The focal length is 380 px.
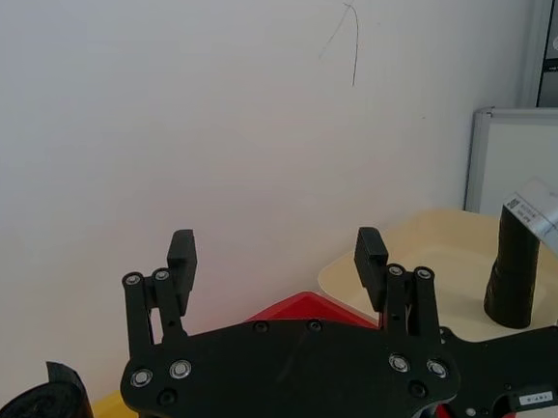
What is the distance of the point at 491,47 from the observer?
2.528ft

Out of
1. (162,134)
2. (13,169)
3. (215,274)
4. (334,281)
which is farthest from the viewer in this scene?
(334,281)

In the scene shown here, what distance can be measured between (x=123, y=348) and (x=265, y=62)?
364mm

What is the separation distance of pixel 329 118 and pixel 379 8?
0.18 m

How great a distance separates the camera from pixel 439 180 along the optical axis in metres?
0.80

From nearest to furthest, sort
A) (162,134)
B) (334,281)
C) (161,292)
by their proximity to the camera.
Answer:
(161,292), (162,134), (334,281)

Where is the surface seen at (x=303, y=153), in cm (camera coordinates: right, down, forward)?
(3.4, -7.7, 52.7)

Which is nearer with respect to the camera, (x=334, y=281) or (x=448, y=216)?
(x=334, y=281)

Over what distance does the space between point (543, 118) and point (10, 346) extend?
0.88 m

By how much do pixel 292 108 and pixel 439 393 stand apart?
1.410 feet

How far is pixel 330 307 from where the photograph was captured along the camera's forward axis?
1.522 feet

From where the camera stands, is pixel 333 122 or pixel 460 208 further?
pixel 460 208

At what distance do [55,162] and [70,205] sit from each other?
4.1 centimetres

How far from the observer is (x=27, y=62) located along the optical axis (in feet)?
0.98

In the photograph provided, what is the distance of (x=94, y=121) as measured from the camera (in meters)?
0.34

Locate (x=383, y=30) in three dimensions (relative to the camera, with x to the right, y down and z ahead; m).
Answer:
(0.156, -0.267, 0.565)

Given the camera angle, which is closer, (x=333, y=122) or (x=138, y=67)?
(x=138, y=67)

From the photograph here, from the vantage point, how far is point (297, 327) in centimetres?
12.4

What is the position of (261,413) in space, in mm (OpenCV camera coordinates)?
(-5, 53, 98)

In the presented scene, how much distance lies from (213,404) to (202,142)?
0.35m

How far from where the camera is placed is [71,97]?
1.069ft

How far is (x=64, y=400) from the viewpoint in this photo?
217 millimetres

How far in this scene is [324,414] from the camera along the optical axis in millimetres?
97
